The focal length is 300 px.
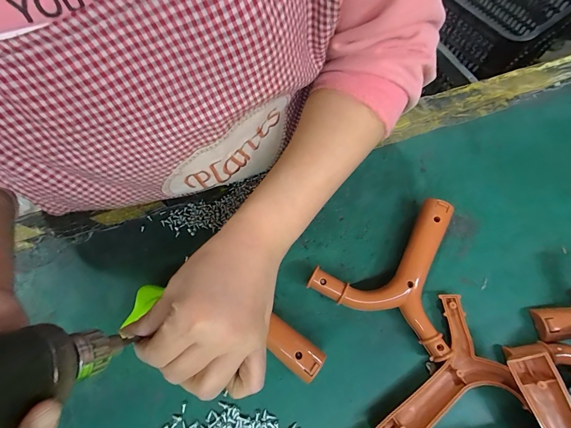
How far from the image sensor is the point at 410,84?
233 mm

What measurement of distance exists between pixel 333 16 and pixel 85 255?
1.082 ft

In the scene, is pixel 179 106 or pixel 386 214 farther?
pixel 386 214

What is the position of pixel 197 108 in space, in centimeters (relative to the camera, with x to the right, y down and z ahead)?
(-5.1, -6.2, 17.7)

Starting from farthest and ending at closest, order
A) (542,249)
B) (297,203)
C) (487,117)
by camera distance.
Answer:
1. (487,117)
2. (542,249)
3. (297,203)

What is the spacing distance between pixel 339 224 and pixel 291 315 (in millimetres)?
107

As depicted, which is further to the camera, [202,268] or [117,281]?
[117,281]

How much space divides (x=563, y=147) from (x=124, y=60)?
0.446 metres

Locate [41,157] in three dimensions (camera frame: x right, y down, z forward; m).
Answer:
(-0.143, -0.033, 0.177)

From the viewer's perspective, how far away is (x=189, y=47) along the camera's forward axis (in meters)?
0.155

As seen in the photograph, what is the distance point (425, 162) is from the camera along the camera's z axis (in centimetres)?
34.7

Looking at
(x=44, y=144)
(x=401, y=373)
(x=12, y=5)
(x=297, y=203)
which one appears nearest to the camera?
(x=12, y=5)

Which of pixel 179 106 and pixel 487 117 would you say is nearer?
pixel 179 106

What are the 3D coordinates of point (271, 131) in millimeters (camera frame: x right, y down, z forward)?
(-12, -74, 270)

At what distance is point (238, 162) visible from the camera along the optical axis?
25.9cm

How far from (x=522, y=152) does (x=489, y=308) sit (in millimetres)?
186

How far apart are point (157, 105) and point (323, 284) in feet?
0.670

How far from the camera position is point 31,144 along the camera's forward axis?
0.169 m

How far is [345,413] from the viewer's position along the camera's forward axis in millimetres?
271

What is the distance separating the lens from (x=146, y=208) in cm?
34.1

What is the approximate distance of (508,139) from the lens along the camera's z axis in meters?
0.352

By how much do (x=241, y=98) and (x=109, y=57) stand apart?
0.227 feet

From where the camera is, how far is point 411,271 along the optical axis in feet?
0.938
